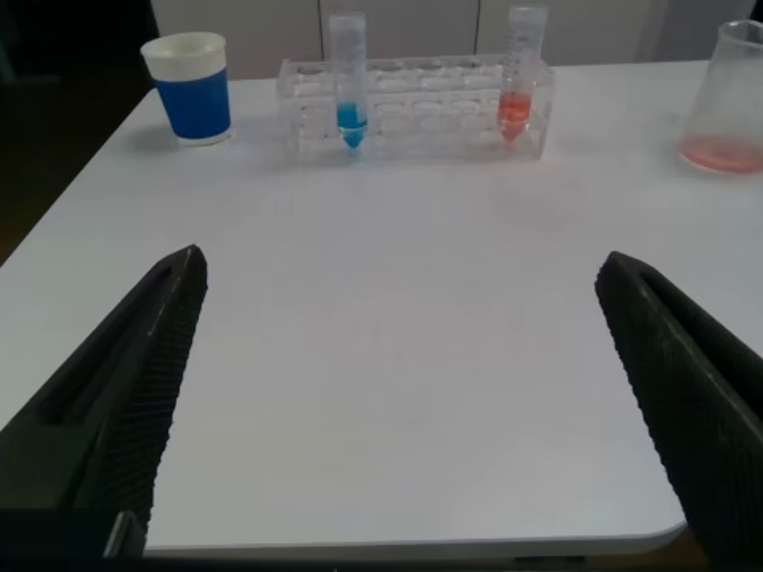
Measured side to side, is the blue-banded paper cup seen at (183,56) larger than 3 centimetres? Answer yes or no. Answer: yes
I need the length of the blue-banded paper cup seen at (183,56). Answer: Best guess, 10.5 centimetres.
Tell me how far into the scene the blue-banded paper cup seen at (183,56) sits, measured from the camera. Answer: That's 45.6 centimetres.
